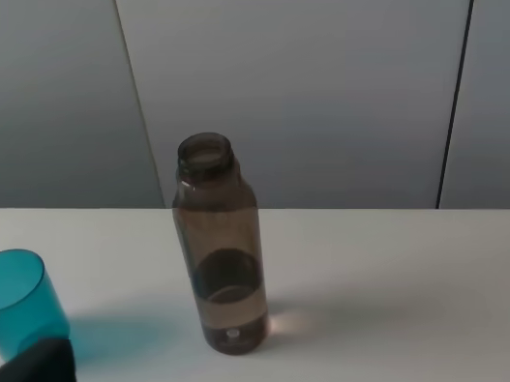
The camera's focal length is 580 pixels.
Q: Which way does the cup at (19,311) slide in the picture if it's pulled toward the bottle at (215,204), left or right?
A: right
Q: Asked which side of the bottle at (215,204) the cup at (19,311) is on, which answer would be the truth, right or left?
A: left
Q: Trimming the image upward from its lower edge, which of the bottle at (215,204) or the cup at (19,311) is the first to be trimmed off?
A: the cup
